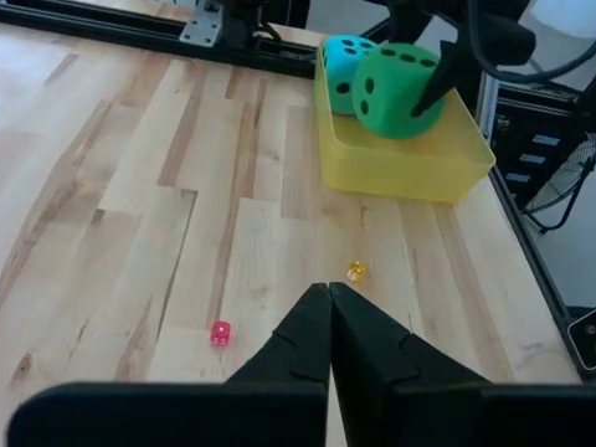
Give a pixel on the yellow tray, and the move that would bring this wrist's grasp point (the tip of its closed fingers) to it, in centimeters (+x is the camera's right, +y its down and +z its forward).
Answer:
(407, 168), offset (10.9, -7.9, 32.2)

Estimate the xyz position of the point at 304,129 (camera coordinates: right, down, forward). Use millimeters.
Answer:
(9, -123, 529)

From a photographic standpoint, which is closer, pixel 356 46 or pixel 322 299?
pixel 322 299

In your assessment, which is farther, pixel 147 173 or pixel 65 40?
pixel 65 40

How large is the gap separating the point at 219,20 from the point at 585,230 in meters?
2.038

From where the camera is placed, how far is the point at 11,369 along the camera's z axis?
27.0 cm

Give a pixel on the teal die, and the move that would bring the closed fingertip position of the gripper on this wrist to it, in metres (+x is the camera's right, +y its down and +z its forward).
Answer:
(342,62), offset (0.047, -0.225, 0.405)

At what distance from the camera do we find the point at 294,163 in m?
0.479

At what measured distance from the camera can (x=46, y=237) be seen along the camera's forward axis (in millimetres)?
345

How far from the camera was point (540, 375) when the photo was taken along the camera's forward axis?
0.348 metres

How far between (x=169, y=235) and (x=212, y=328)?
0.108 meters

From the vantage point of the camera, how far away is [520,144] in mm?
701

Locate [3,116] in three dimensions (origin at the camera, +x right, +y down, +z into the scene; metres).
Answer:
(-0.327, -0.119, 0.438)

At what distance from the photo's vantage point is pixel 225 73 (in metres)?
0.587

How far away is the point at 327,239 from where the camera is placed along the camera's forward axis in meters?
0.408

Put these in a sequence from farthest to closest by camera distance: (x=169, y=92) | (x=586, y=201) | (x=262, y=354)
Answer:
1. (x=586, y=201)
2. (x=169, y=92)
3. (x=262, y=354)

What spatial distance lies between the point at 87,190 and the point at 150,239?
0.089 metres

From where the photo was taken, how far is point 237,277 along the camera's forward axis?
0.356m
